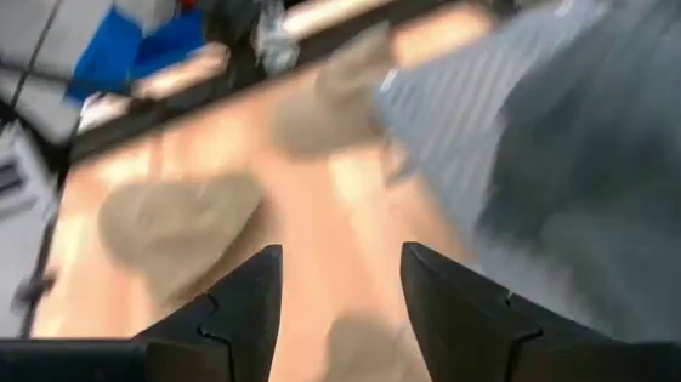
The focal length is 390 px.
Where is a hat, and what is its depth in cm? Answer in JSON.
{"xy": [327, 118], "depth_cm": 52.0}
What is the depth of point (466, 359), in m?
0.07
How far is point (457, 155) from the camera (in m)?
0.29
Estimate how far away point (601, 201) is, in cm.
18.8
